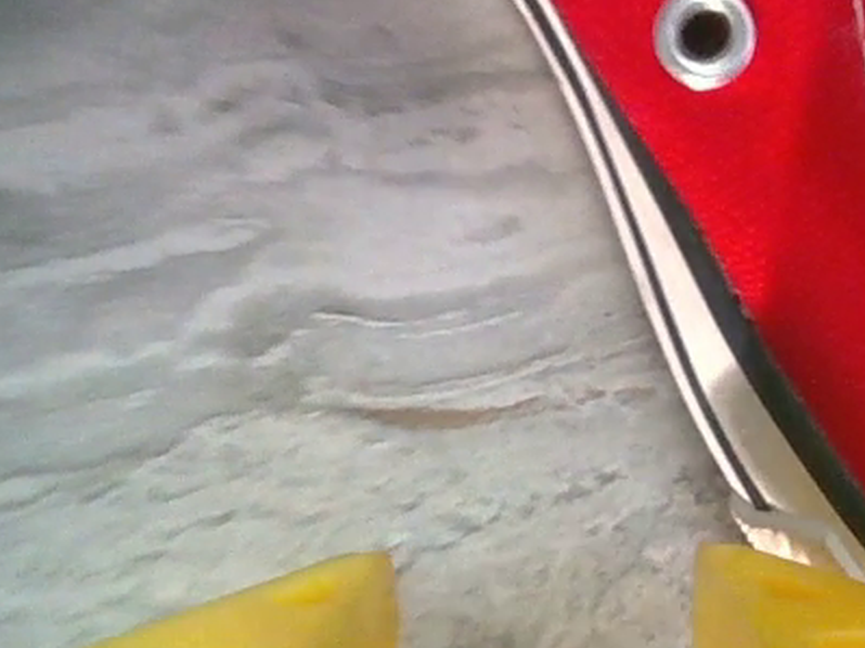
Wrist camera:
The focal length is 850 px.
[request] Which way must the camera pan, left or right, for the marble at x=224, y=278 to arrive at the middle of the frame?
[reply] Left
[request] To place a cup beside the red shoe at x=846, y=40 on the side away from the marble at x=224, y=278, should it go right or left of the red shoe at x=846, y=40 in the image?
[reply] Right
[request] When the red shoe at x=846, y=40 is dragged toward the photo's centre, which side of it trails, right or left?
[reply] Right
